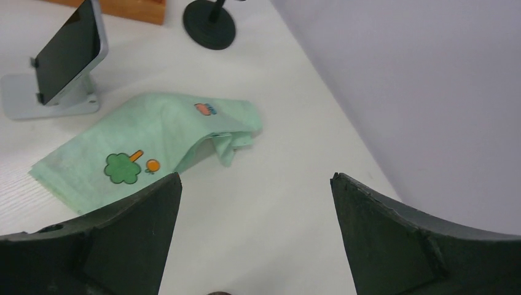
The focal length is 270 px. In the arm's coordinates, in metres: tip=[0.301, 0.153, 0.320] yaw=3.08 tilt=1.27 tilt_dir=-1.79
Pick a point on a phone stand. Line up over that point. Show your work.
Phone stand: at (22, 107)
Where the gripper would land: (168, 220)
Error right in the image ~ -0.214 m
Error up in the image ~ 0.143 m
Image right, in the arm's axes = (cos(yaw), sin(yaw)) = (cos(3.08), sin(3.08)) = (-0.998, 0.062)
Image up, in the arm's axes = (-sin(yaw), cos(yaw)) = (-0.062, -0.998)
Move = error right * image right + error up * image up = -0.214 * (-0.998, 0.062) + 0.143 * (-0.062, -0.998) = (0.205, -0.156) m
Goal = tip + move = (0.301, 0.153) + (0.205, -0.156) = (0.506, -0.003) m
Length of the move = sqrt(0.205**2 + (-0.156)**2) = 0.258 m
Lined up before moving (within 0.02 m)? 0.258 >= 0.02, so no
